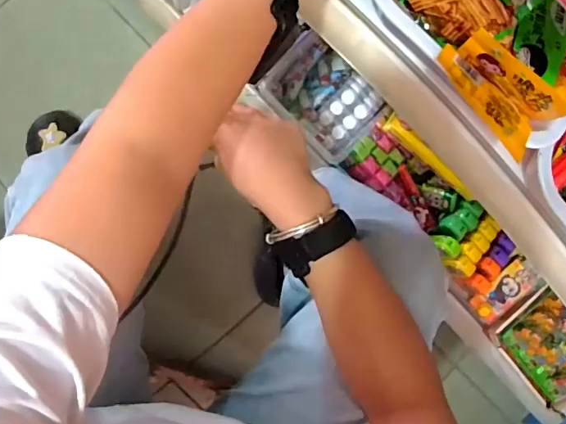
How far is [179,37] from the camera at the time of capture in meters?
0.28

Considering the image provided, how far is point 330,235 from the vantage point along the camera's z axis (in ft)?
1.26

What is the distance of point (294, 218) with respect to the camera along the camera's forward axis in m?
0.38

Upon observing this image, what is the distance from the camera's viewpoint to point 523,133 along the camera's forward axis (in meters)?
0.39

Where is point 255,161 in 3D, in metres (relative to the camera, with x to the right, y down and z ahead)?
(-0.022, -0.039, 0.387)

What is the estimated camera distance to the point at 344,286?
0.38 meters

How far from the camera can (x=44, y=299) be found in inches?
7.99

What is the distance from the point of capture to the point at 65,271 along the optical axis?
0.21 metres

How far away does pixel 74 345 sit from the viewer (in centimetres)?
20.7

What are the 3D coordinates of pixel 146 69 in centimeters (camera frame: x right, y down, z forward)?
(-7.7, -8.0, 27.0)

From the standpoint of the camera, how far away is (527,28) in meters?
0.41
